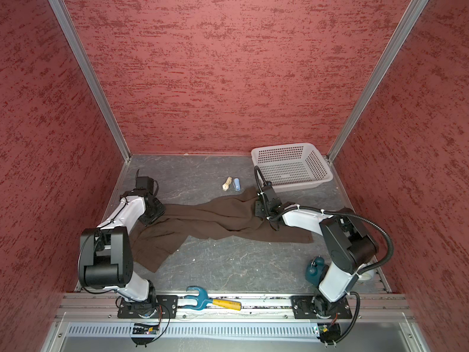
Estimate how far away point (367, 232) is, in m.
0.507
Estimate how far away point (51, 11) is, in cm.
71.7
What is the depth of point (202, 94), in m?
0.969
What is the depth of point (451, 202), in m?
0.623
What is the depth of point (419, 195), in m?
0.723
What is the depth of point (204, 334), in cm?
71.0
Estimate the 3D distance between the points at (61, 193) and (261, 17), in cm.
93.7
